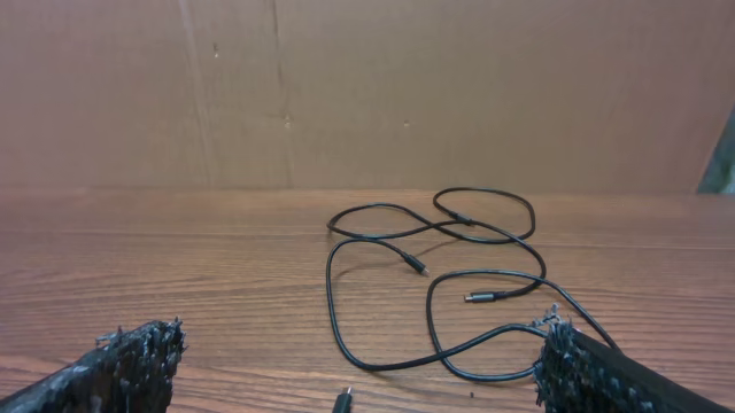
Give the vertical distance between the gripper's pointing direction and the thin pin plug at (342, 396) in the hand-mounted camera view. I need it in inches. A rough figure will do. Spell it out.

down: seven inches

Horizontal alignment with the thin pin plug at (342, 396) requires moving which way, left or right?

left

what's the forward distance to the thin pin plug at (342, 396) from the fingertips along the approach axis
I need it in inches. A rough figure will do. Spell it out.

five inches

